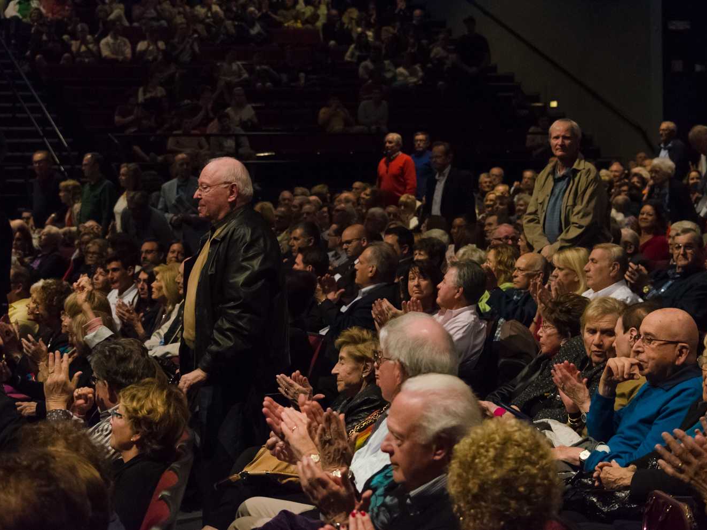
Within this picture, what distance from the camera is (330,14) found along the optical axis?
17953mm

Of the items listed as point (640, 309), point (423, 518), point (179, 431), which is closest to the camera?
point (423, 518)

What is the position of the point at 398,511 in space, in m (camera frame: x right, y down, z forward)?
(0.11, 0.63, 2.76)

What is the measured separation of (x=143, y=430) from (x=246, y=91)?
471 inches

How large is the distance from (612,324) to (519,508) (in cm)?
223

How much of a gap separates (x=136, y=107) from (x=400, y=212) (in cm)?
518

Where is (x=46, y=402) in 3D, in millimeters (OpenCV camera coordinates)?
(-1216, 547, 4321)

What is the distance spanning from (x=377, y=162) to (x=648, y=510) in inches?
418

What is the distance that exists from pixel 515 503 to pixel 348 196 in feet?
25.2

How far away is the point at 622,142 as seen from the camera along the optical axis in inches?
609

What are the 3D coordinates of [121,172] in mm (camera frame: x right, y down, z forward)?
(-2206, -880, 10360)

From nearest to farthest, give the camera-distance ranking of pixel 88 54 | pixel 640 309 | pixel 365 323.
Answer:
1. pixel 640 309
2. pixel 365 323
3. pixel 88 54

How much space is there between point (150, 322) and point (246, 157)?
5.73 meters

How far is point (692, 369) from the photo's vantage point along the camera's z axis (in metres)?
3.80

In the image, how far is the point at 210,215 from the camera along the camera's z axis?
443cm

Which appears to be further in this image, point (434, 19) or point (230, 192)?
point (434, 19)

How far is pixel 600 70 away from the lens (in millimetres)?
16062

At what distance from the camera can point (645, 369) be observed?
3820 mm

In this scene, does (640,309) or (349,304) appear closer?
(640,309)

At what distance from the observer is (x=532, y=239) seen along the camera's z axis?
6691mm

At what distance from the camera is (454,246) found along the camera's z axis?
8.51 meters

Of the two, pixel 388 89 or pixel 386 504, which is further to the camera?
pixel 388 89

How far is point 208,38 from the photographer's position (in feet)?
53.5
